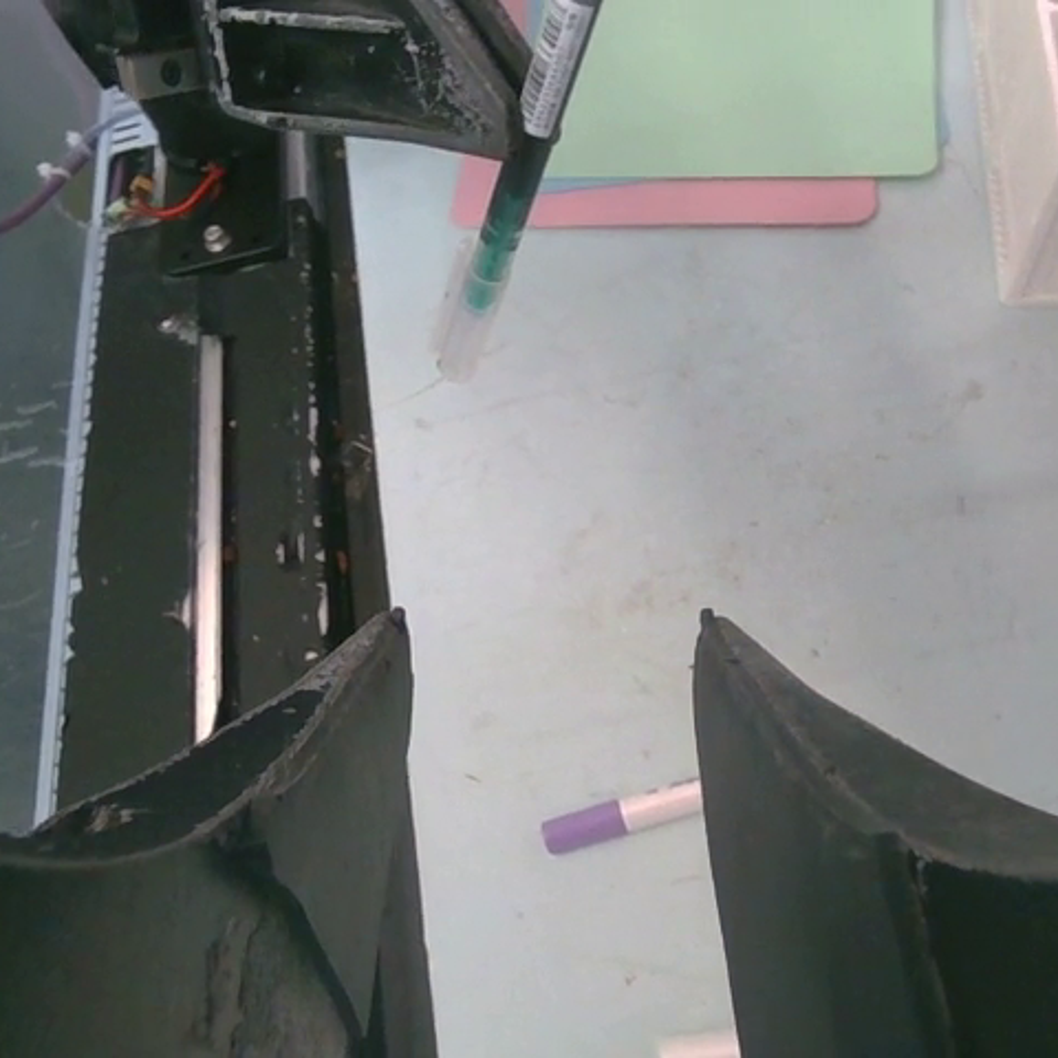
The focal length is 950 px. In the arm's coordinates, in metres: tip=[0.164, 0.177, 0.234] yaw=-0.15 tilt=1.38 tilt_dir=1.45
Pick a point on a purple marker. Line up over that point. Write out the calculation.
Purple marker: pixel (633, 814)
Going straight down, the gripper lands at: (644, 859)
Error right in the picture ~ -0.003 m
Error up in the picture ~ 0.015 m
Picture right, in the arm's axes = (cos(yaw), sin(yaw)) = (cos(-0.15), sin(-0.15)) = (0.989, -0.149)
Picture up, in the arm's axes = (-sin(yaw), cos(yaw)) = (0.149, 0.989)
Move = error right * picture right + error up * picture up = -0.003 * (0.989, -0.149) + 0.015 * (0.149, 0.989) = (-0.001, 0.015) m
Goal = tip + move = (0.164, 0.177) + (-0.001, 0.015) = (0.163, 0.192) m
Distance to move = sqrt((-0.001)**2 + 0.015**2) = 0.015 m
Lined up to begin with (within 0.02 m)? 0.015 < 0.02, so yes
